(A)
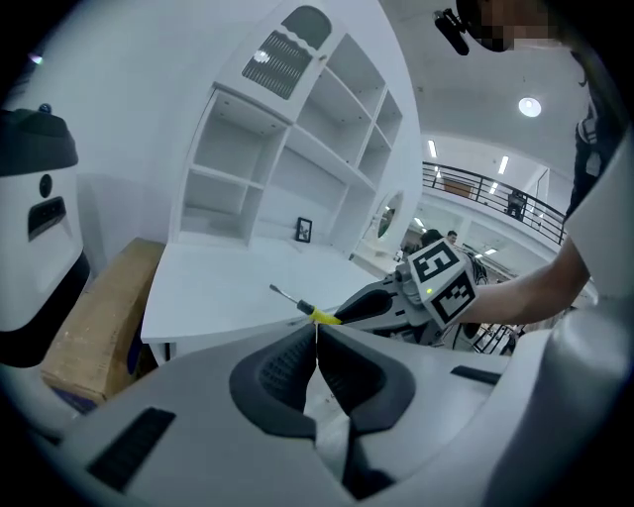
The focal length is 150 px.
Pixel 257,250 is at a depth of 619 mm.
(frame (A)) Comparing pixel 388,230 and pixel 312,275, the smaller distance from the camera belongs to pixel 312,275.
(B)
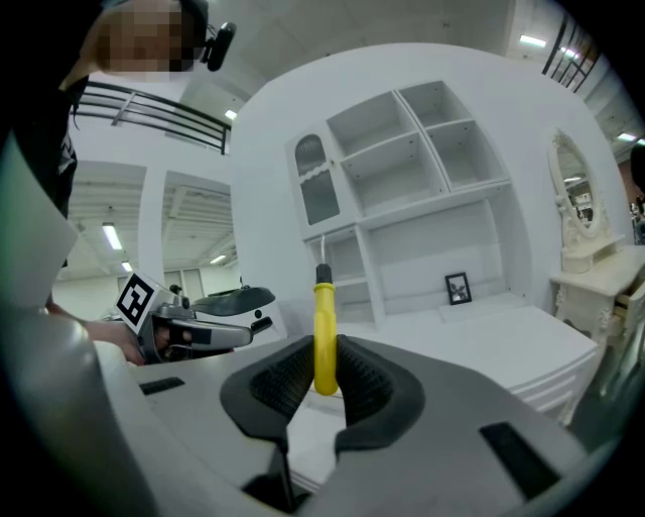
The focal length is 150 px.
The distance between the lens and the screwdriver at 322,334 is 108 mm.
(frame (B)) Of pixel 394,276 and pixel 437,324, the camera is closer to pixel 437,324.
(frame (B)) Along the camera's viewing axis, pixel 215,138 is 1673 mm out.
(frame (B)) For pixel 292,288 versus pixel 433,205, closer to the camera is pixel 433,205.
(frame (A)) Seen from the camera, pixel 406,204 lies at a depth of 1911 mm.
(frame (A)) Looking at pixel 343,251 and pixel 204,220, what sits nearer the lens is pixel 204,220.
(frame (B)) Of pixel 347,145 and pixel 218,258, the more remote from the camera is pixel 218,258.
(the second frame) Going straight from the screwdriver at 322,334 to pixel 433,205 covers 732 mm.
